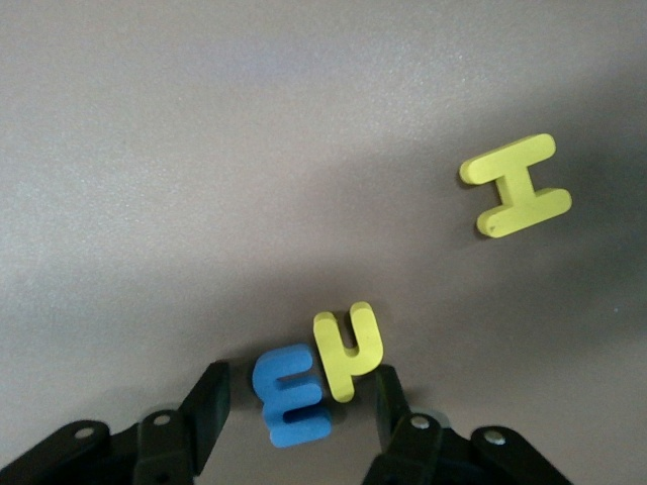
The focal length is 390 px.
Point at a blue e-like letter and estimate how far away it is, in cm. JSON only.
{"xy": [295, 419], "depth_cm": 14.9}
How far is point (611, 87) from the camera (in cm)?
13.9
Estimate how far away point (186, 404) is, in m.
0.123
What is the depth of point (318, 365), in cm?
15.2
